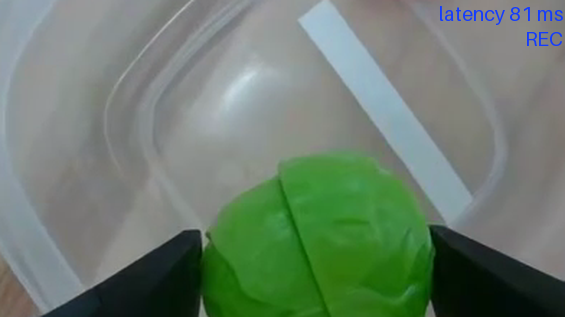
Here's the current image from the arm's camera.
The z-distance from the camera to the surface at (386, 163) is 16.0 cm.
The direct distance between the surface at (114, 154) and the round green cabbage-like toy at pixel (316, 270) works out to 10.3 cm.
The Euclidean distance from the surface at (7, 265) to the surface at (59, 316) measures 12.8 cm.
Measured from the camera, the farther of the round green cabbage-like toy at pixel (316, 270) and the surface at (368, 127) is the surface at (368, 127).
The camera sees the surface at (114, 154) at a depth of 16.1 cm.
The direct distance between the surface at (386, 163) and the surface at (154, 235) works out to 8.5 cm.
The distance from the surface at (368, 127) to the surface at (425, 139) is 2.0 cm.
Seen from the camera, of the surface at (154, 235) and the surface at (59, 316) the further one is the surface at (154, 235).
